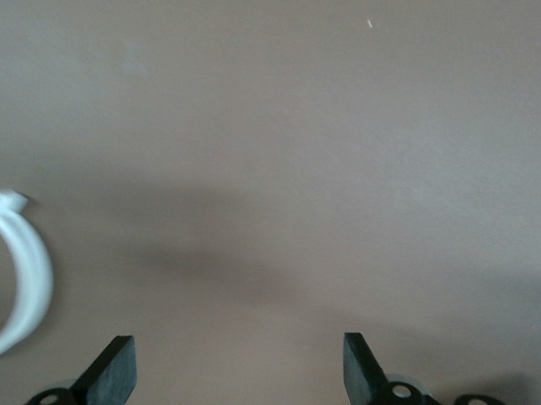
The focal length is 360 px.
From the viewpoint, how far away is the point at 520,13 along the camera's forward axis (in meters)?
0.317

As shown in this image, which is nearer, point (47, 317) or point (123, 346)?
point (123, 346)

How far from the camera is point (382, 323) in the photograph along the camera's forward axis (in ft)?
1.128

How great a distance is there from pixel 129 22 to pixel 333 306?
321mm

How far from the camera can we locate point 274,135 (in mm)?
329

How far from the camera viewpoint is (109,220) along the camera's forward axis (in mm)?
338

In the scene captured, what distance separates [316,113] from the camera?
1.072 ft

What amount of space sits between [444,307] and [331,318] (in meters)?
0.107

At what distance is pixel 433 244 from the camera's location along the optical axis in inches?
13.24

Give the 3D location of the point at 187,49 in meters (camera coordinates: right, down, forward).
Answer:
(-0.074, -0.137, 0.323)

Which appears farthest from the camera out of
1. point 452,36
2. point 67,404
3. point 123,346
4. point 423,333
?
point 423,333

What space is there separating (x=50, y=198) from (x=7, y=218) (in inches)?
1.60

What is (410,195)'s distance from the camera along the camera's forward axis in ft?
1.091

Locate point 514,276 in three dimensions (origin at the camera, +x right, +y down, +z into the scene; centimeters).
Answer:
(22.8, 6.9, 33.8)

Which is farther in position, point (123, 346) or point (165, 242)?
point (165, 242)

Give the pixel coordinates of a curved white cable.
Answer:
[23,276]

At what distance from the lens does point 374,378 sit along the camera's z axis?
115mm

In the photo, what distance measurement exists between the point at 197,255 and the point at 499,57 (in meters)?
0.324
